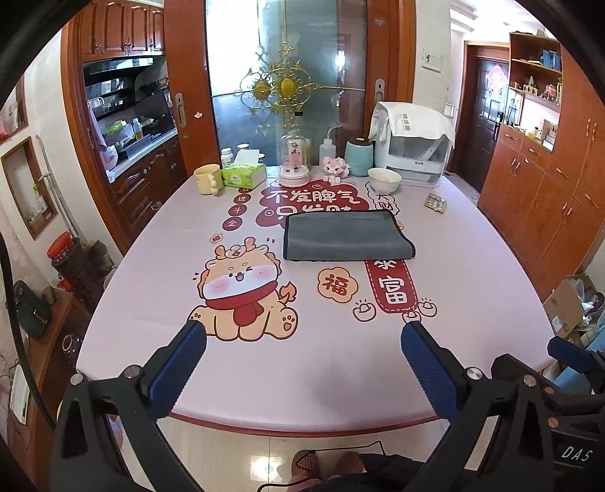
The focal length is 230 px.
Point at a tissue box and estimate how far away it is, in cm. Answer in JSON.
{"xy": [236, 175], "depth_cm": 73.0}
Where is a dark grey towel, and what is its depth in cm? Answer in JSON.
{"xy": [370, 234], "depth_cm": 53.9}
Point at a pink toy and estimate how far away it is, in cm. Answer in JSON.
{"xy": [335, 168], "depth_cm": 75.0}
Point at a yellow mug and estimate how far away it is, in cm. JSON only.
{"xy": [208, 176], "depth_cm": 67.8}
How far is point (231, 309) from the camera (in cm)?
41.5
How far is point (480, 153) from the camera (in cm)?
222.3
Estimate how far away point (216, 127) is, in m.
0.808
